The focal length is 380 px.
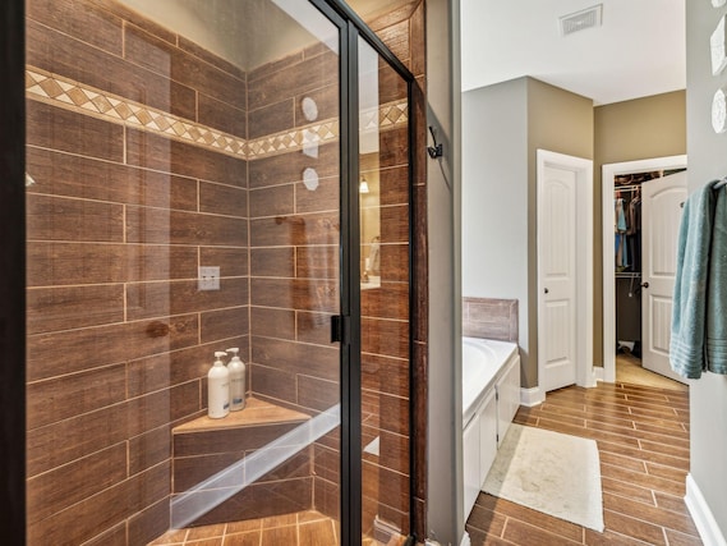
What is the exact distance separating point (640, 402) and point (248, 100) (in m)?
3.84

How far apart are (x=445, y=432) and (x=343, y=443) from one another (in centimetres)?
42

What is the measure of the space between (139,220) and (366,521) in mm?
1455

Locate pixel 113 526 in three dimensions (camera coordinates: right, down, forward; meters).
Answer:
(-0.90, 0.91, 1.37)

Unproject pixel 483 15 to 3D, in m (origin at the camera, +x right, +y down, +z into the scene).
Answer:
(0.80, -1.71, 2.50)

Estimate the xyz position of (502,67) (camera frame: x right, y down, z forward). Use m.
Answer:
(1.17, -1.73, 3.16)

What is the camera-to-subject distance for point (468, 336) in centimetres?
354

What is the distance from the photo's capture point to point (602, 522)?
5.99 feet

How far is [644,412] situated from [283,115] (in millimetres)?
3506

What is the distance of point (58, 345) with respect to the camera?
1214 millimetres

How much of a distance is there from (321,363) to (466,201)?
8.64ft

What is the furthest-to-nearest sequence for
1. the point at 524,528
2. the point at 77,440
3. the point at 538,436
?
the point at 538,436, the point at 524,528, the point at 77,440

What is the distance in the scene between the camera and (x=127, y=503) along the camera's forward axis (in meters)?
1.41

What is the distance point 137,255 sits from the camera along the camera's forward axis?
1461 millimetres

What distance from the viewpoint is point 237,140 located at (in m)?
1.66

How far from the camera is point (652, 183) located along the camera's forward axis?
13.4 ft

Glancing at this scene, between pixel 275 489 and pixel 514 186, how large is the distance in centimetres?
297

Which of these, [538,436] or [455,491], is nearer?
[455,491]

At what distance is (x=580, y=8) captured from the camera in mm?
2428

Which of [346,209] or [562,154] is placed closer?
[346,209]

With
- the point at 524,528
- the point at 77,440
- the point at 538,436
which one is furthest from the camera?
the point at 538,436

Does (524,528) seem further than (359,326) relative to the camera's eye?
Yes

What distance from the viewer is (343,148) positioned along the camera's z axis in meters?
1.33
